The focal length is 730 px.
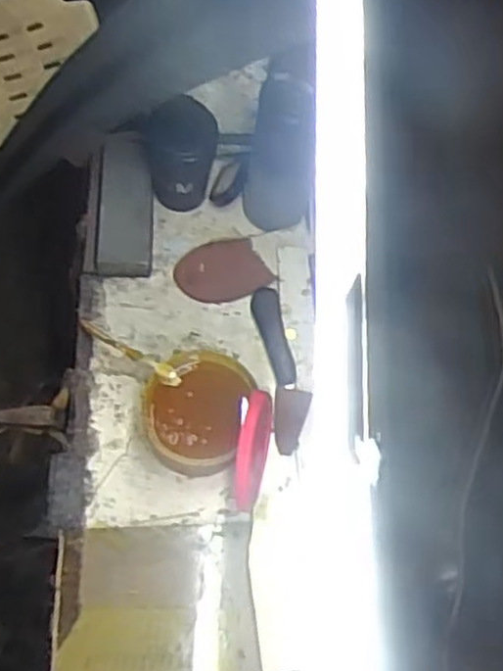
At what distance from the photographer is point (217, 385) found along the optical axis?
0.779 m

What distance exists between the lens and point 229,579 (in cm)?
75.9

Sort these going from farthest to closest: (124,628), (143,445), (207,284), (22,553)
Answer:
(22,553) → (207,284) → (143,445) → (124,628)

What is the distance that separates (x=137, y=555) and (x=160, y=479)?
84 mm

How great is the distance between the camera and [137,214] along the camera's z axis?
90.9cm

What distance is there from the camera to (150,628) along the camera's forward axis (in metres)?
0.731

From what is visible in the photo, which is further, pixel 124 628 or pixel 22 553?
pixel 22 553

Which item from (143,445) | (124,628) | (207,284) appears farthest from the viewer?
(207,284)

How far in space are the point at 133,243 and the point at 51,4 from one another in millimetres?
881

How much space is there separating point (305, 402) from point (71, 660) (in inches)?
14.11

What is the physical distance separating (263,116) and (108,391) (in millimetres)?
354

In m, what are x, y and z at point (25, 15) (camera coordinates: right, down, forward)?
(-0.462, -0.656, 1.488)

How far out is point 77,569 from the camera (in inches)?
29.35

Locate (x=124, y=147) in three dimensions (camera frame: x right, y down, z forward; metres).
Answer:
(-0.162, -0.241, 0.931)

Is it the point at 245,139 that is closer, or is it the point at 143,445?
the point at 143,445

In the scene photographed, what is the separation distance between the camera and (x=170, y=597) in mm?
744

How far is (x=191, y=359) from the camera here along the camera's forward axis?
0.780 meters

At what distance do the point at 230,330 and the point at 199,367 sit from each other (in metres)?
0.115

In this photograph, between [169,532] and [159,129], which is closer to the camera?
[169,532]

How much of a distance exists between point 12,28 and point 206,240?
2.816 ft

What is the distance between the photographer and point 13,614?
136.6 cm

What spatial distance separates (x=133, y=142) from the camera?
92.4cm

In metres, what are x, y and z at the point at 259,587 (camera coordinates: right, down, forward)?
(0.009, 0.260, 0.756)
